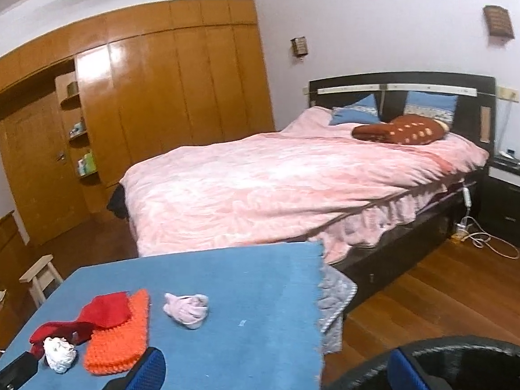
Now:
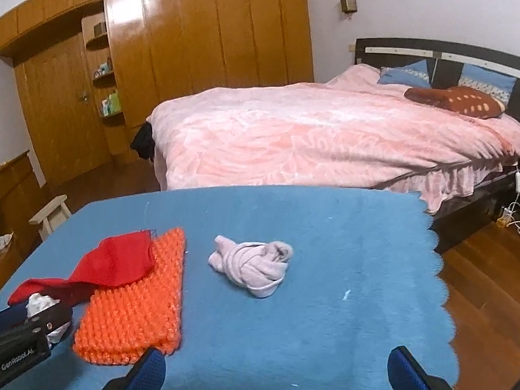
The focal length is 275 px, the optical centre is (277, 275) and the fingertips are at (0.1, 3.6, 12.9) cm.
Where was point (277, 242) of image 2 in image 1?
[198, 294]
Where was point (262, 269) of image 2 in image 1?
[190, 312]
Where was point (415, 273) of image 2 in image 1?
[297, 304]
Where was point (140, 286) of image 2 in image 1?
[122, 327]
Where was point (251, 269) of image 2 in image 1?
[184, 312]
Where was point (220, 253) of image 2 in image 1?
[169, 303]
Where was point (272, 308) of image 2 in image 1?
[199, 335]
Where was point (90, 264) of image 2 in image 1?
[88, 312]
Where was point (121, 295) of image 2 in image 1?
[110, 333]
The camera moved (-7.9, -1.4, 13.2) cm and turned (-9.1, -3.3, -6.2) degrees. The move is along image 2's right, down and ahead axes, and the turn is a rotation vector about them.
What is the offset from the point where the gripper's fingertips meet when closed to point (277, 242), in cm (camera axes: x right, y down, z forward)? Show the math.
In image 1: (198, 294)
Lens distortion: small
Without the rotation = (198, 294) rotated by (9.1, 3.3, 6.2) degrees = (215, 243)
Disparity in x = 215 − 277 = -62 px
Pixels from centre = 215 − 277 = -62 px
Depth = (focal length × move right − pixels from centre × move ahead) / disparity = (275 × (-7.9) − (-62) × 13.2) / (-62) = (-2172.5 − (-818.4)) / (-62) = -1354.1 / (-62) = 21.8 cm
Right of the camera = (x − centre x) × depth / focal length = (277 − 277) × 21.8 / 275 = 0.0 cm
Down from the camera = (y − centre y) × depth / focal length = (242 − 275) × 21.8 / 275 = -2.6 cm
Offset = (right, down, depth) − fingertips = (0.0, -2.6, 21.8) − (0.1, 3.6, 12.9) = (-0.1, -6.2, 8.9) cm
Between the fingers? no
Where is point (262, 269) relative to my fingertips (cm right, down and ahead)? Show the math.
In image 1: (190, 312)
Lens distortion: too large to triangulate
Depth by eye ≈ 20.8 cm
Right of the camera = (x − centre x) × depth / focal length = (262 − 277) × 20.8 / 275 = -1.1 cm
Down from the camera = (y − centre y) × depth / focal length = (269 − 275) × 20.8 / 275 = -0.5 cm
Offset = (right, down, depth) − fingertips = (-1.1, -0.5, 20.8) − (0.1, 3.6, 12.9) = (-1.2, -4.1, 7.9) cm
Between the fingers? no
